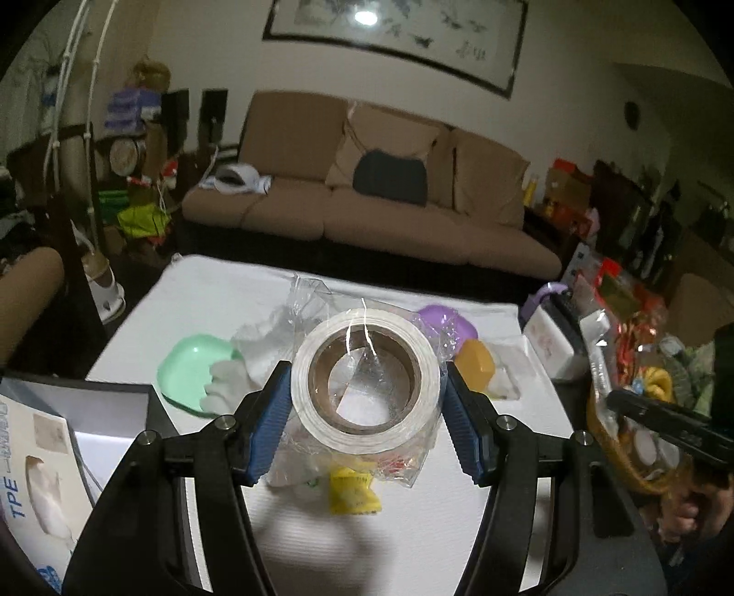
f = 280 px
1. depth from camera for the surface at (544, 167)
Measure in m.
approximately 1.76 m
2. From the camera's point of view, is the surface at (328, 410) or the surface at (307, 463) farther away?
the surface at (307, 463)
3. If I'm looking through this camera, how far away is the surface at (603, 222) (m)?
approximately 1.74 m
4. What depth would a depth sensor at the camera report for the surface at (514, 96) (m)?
approximately 1.47 m
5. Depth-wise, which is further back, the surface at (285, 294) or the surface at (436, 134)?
the surface at (436, 134)
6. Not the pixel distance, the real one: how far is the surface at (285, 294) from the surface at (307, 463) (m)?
approximately 0.35 m
